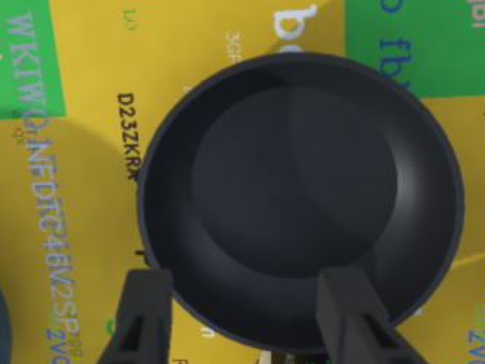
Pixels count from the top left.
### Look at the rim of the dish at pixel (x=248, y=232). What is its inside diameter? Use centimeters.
10.0 centimetres

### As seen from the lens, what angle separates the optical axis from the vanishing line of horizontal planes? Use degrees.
70 deg

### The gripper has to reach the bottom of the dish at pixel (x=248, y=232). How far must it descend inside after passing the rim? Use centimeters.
2.6 centimetres

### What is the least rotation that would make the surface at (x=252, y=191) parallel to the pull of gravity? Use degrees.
90 deg

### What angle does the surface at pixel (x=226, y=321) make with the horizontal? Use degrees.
84 deg

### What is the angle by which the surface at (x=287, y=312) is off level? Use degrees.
61 deg

